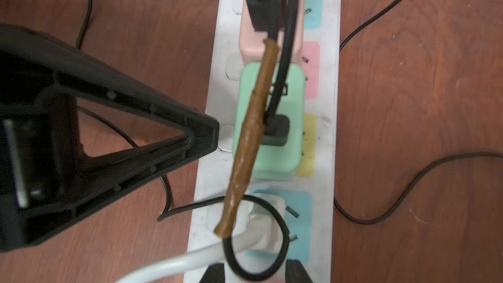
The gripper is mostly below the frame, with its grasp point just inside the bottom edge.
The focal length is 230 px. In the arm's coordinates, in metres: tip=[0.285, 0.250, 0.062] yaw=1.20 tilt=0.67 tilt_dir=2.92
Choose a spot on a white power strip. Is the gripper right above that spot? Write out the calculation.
White power strip: at (322, 49)
Spot straight below the gripper: (270, 250)
Gap right in the image ≈ 0.034 m
Gap up in the image ≈ 0.115 m
Image right, in the arm's axes = (cos(yaw), sin(yaw)) = (cos(1.20), sin(1.20)) = (0.362, 0.932)
Image up, in the arm's axes = (-sin(yaw), cos(yaw)) = (-0.932, 0.362)
Move = gap right × image right + gap up × image up = 0.034 × (0.362, 0.932) + 0.115 × (-0.932, 0.362) = (-0.095, 0.073) m
Target = tip + move = (0.285, 0.250) + (-0.095, 0.073) = (0.190, 0.323) m
Length of the move = √((-0.095)² + 0.073²) = 0.120 m
Lined up (within 0.02 m)? 0.120 ≥ 0.02, so no
